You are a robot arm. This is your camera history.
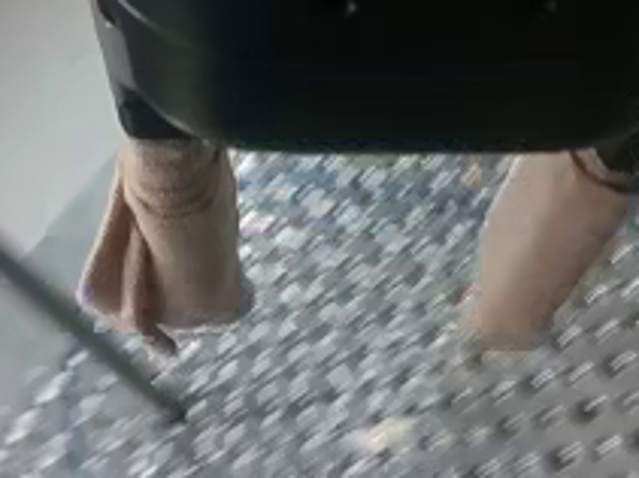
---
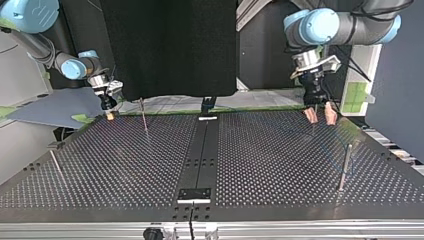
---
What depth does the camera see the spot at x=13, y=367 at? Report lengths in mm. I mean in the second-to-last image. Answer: 399
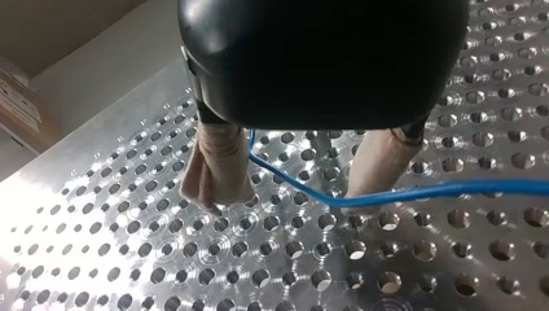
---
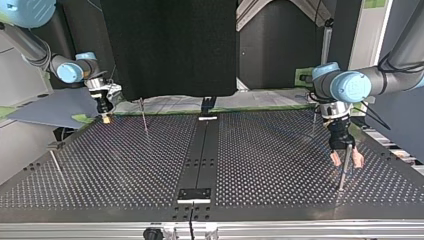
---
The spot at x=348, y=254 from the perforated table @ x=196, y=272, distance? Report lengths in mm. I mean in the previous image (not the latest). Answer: 76
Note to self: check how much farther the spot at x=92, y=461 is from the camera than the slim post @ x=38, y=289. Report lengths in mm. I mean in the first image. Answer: 77
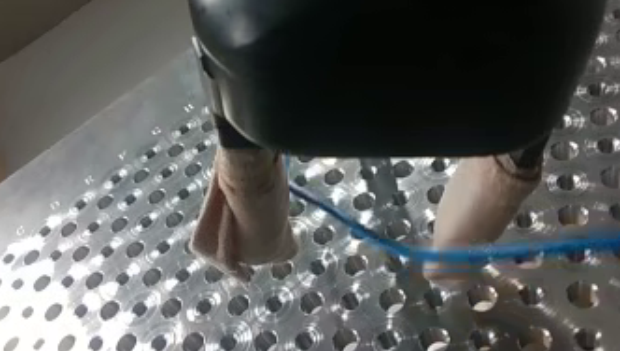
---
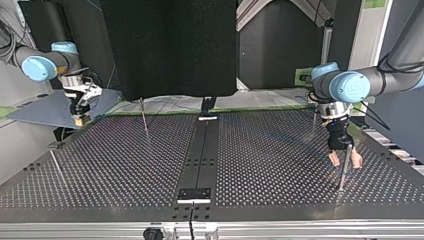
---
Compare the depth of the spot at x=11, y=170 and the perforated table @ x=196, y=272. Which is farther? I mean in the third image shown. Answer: spot at x=11, y=170
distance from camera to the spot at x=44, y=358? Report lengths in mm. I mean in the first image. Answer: 397
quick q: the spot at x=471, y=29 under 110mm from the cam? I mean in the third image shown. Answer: No.
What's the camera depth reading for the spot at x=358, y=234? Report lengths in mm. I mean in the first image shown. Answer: 387
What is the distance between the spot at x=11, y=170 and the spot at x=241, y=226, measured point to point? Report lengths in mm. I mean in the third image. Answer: 1520
